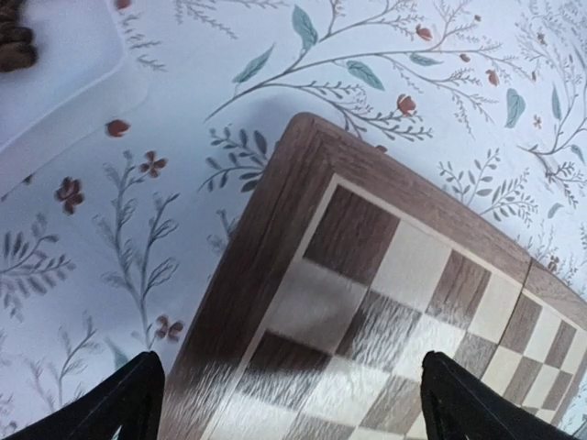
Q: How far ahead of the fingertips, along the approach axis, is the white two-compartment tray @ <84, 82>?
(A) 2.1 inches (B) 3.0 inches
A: B
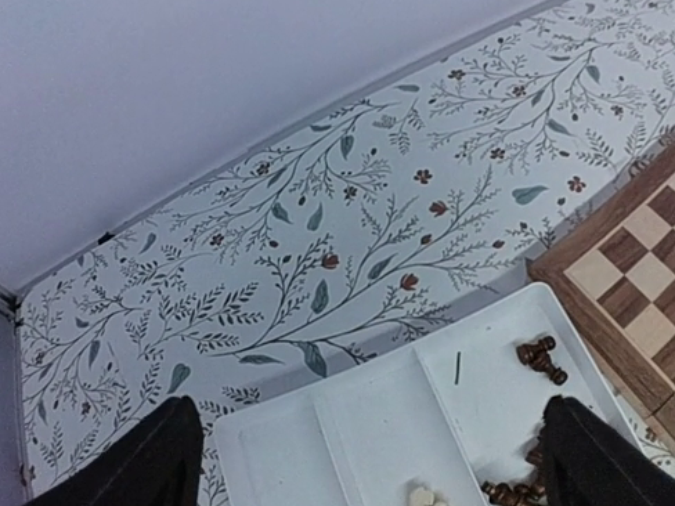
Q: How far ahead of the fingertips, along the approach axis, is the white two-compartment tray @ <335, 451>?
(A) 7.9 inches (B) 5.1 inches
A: B
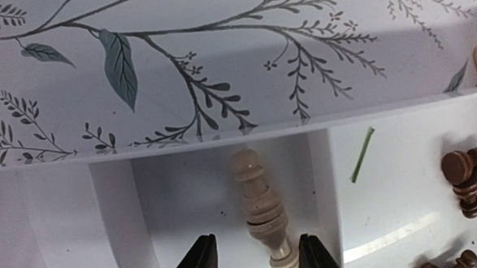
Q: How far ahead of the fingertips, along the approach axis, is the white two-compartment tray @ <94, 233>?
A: 0.5 inches
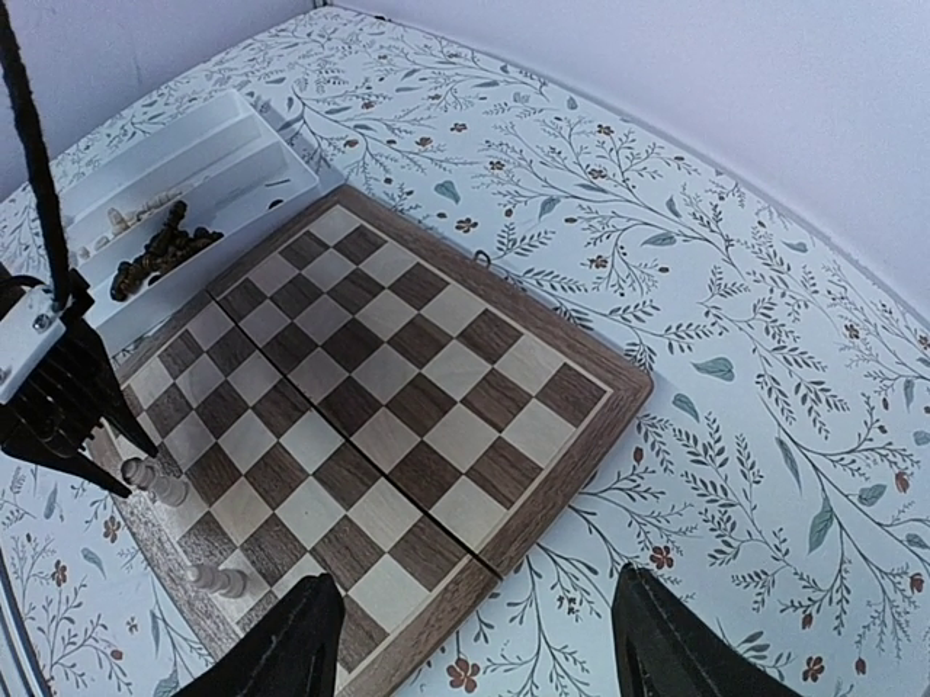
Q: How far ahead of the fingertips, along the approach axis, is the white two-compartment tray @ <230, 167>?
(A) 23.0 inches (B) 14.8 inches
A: B
